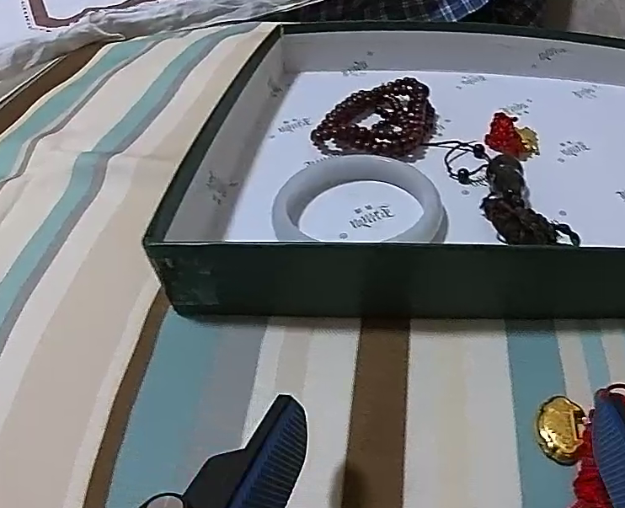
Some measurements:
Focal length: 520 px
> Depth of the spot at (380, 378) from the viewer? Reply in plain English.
Looking through the camera, the spot at (380, 378) is about 0.160 meters away.
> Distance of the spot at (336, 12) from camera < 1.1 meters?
yes
